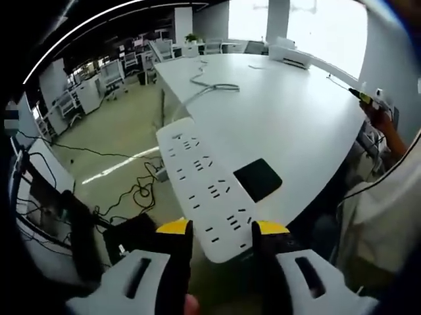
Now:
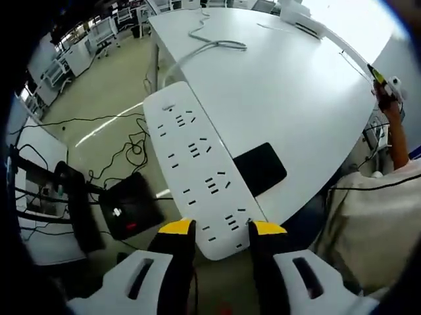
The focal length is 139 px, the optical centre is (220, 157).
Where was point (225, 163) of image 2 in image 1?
[225, 174]
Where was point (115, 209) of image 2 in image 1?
[120, 245]
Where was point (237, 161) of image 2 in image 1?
[236, 174]
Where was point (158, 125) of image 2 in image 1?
[169, 149]
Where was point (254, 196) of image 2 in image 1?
[255, 202]
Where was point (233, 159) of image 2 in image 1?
[233, 172]
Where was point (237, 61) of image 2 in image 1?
[232, 100]
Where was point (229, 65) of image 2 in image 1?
[225, 103]
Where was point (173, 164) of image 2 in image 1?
[181, 176]
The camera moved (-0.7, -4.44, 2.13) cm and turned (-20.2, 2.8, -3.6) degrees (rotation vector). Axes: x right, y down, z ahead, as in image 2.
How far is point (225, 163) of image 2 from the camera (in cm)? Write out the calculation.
In image 1: (225, 174)
Lens distortion: small
With the camera's turn undone = (225, 174) rotated by (20.2, -2.8, 3.6) degrees = (219, 124)
Disparity in y = 124 − 163 = -39 px
Pixels from centre = 124 − 157 = -33 px
Depth = (focal length × move down − pixels from centre × move ahead) / disparity = (139 × (-4.44) − (-33) × 2.13) / (-39) = (-617.16 − (-70.29)) / (-39) = -546.87 / (-39) = 14.0 cm
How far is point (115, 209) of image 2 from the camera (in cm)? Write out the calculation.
In image 1: (120, 245)
Lens distortion: too large to triangulate
Estimated depth ≈ 69.1 cm
